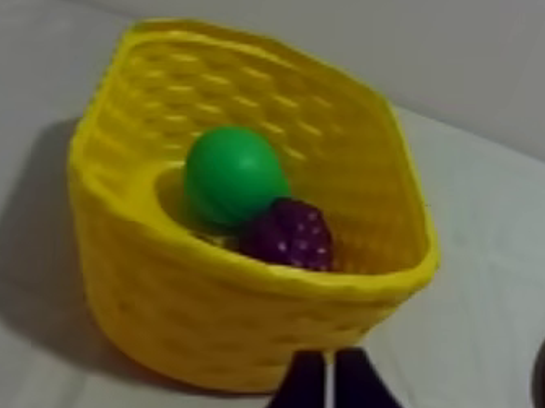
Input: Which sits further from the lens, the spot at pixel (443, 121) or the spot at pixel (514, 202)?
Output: the spot at pixel (443, 121)
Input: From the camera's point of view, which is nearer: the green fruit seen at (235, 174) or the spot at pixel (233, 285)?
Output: the spot at pixel (233, 285)
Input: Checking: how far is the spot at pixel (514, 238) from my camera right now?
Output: 0.519 meters
